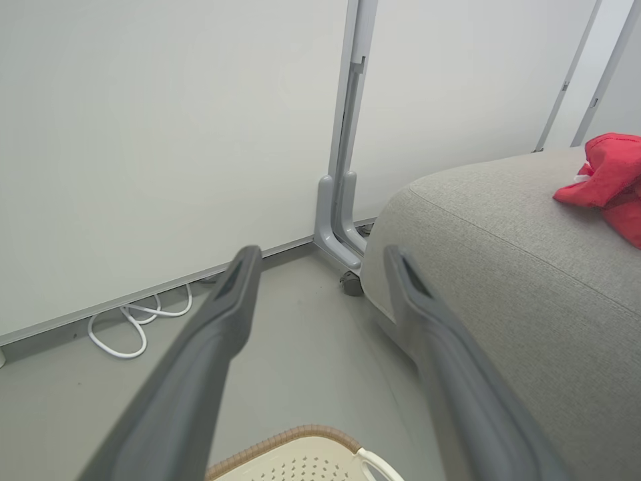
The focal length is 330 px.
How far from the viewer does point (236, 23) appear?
502 mm

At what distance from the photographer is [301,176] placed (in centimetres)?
73.4

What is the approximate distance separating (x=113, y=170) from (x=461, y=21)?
83.5cm

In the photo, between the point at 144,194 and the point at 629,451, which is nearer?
the point at 629,451

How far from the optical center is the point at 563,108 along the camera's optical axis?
1.211m

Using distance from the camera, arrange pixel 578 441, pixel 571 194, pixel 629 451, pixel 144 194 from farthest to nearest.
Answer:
pixel 144 194 → pixel 571 194 → pixel 578 441 → pixel 629 451

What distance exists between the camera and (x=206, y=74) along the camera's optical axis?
51.5 centimetres

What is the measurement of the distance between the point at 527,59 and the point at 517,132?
0.914ft

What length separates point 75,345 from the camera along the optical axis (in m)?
0.612

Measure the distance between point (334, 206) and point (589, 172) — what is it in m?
0.546

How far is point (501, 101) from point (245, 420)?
45.32 inches

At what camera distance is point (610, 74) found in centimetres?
105.8

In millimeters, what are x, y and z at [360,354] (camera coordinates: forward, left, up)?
(652, -81, -227)

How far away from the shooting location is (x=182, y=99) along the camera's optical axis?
51.3 cm

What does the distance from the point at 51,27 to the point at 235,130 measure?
10.98 inches

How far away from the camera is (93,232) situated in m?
0.533

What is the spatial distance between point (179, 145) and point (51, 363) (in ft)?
1.460

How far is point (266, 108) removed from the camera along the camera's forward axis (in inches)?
23.81

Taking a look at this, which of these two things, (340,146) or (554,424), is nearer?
(554,424)

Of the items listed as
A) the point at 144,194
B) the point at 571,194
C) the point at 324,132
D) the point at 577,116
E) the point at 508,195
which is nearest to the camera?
the point at 571,194

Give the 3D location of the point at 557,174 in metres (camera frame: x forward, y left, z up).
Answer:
(0.548, -0.419, 0.117)

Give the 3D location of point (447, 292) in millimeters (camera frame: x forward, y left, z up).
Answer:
(454, -179, -73)

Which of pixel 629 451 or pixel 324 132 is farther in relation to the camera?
pixel 324 132
